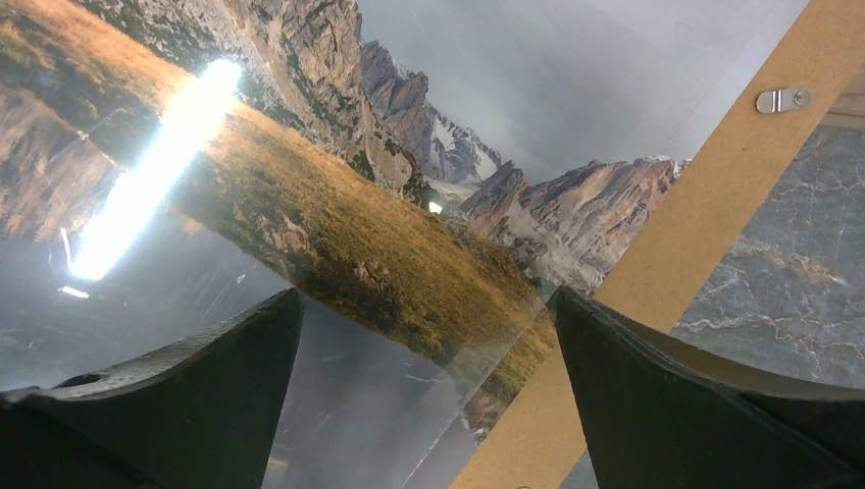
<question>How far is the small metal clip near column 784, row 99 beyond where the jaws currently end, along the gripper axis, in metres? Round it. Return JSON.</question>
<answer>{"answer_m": 0.06}</answer>
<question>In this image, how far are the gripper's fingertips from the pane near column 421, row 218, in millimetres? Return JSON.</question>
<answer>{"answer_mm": 27}</answer>
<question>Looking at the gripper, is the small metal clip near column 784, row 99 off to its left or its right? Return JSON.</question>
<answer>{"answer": "right"}</answer>
